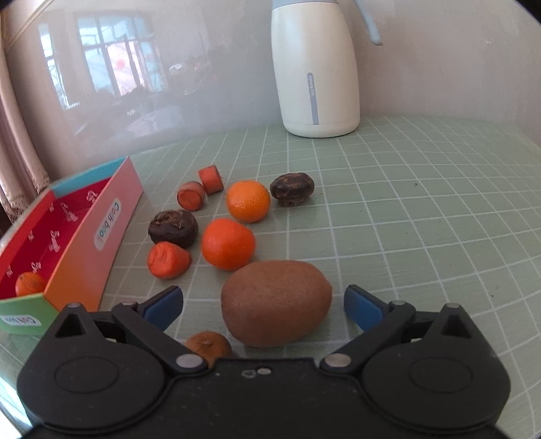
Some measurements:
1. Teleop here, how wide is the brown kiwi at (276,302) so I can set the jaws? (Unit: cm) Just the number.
5.8
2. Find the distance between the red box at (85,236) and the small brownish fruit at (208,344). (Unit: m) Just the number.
0.153
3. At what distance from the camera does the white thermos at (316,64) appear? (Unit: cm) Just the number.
28.4
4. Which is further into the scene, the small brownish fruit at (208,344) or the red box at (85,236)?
red box
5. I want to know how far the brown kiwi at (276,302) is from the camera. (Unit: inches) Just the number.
4.6
